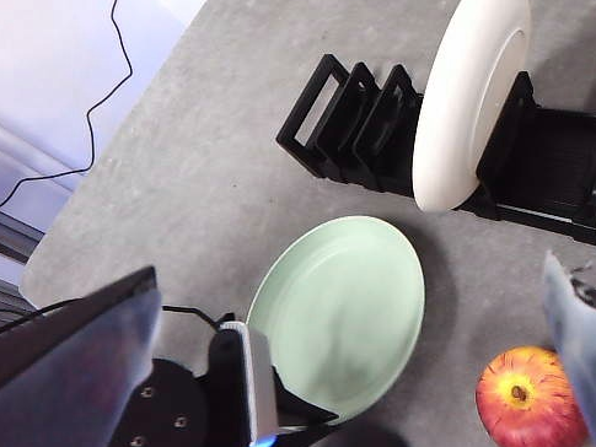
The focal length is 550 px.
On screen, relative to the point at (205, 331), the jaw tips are higher.
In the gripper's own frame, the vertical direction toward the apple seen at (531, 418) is down.
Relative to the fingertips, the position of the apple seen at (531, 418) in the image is lower.
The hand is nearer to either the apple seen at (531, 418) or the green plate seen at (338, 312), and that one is the apple.
